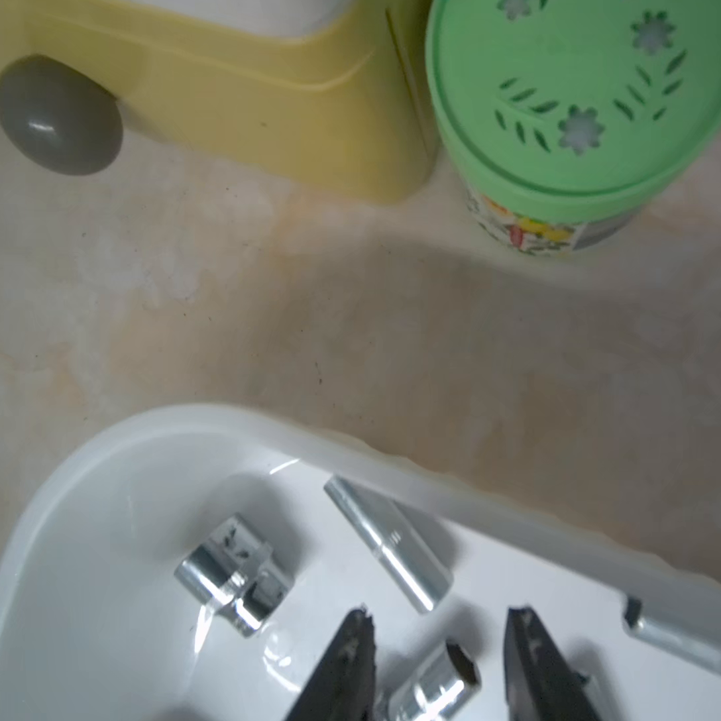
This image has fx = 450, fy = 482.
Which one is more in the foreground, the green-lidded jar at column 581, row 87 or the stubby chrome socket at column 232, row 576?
green-lidded jar
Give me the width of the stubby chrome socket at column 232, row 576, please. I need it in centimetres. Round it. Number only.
3
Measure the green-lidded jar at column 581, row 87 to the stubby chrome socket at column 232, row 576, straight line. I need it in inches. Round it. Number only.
6
